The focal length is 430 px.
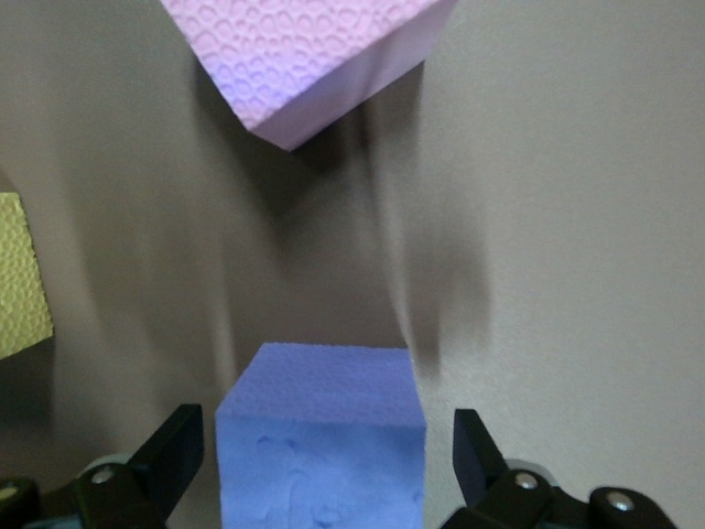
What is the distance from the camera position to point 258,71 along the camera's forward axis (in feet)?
0.31

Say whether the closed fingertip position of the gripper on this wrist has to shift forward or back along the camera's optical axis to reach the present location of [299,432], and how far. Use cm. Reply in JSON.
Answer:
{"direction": "back", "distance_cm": 4.8}

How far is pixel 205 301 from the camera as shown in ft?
0.56

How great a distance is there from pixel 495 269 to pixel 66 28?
0.18 meters

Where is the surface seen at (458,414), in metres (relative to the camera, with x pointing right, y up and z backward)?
(0.035, -0.049, -0.144)

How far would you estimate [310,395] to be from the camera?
13.1 cm

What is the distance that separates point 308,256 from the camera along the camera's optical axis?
16.7cm

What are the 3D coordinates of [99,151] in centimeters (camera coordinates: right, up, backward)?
(-9.8, 4.5, -16.2)

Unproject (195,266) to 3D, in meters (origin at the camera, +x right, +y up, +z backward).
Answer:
(-0.064, 0.001, -0.169)

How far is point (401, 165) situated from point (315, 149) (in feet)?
0.11

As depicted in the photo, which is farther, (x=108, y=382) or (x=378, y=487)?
(x=108, y=382)

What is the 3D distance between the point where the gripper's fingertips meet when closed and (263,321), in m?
0.05

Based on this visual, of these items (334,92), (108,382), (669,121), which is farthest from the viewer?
(108,382)

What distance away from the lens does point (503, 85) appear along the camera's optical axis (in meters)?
0.15

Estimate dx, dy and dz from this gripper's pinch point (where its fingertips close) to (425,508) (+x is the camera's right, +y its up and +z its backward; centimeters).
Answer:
(4.1, -4.3, -2.3)

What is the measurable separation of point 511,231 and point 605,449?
10.3 centimetres

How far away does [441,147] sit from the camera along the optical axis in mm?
158

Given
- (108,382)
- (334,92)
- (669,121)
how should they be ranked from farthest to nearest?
1. (108,382)
2. (669,121)
3. (334,92)

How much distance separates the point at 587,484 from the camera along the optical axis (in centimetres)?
18.3

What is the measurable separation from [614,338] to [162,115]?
0.20m

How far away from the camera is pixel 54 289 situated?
173mm

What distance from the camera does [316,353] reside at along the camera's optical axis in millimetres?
165

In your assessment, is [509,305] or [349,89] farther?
[509,305]

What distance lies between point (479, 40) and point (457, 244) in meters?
0.07

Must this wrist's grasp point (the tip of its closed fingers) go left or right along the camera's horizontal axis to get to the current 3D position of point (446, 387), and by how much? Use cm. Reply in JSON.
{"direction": "right", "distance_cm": 4.8}

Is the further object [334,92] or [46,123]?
[46,123]

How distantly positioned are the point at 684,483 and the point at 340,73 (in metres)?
0.21
